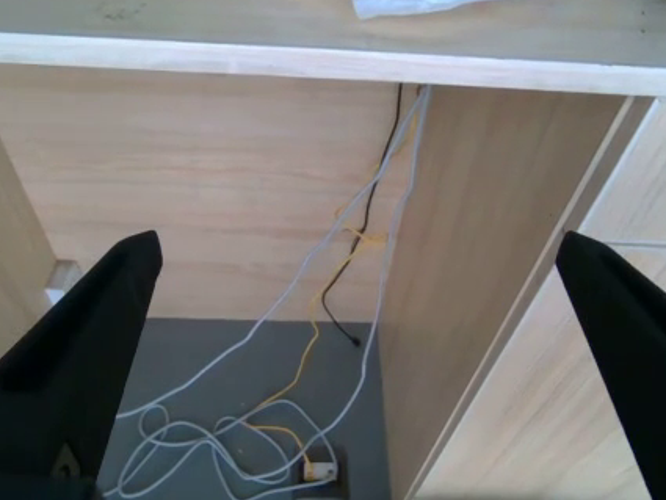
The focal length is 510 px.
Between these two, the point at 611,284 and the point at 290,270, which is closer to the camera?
the point at 611,284

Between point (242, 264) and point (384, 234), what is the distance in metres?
0.323

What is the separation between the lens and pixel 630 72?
0.998ft

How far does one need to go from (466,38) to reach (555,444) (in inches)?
22.92

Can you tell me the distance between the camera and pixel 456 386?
667 mm

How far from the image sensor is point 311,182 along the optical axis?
1.000 metres

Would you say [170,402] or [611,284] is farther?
[170,402]

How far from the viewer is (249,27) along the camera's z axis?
307 millimetres

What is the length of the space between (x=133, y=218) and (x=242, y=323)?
1.257 feet

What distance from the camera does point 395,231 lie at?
3.546 ft

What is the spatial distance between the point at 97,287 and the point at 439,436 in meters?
0.707

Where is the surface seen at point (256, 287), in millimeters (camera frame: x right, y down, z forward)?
(-177, 89, 1217)

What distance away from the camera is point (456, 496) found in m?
0.844

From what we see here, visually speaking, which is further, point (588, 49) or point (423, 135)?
point (423, 135)

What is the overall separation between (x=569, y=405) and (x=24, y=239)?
98.6 centimetres

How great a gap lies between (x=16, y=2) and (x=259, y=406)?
38.50 inches

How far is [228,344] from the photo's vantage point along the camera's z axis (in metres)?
1.257

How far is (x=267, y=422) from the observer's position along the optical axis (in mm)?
1141

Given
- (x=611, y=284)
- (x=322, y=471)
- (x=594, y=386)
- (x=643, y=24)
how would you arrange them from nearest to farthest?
(x=611, y=284) < (x=643, y=24) < (x=594, y=386) < (x=322, y=471)

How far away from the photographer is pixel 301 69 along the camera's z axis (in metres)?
0.293

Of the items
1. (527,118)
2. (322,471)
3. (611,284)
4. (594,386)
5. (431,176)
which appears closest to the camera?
(611,284)

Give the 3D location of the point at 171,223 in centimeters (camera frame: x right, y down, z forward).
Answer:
(-33.1, -5.4, 107.5)

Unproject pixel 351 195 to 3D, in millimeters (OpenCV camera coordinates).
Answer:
(38, -105, 1021)
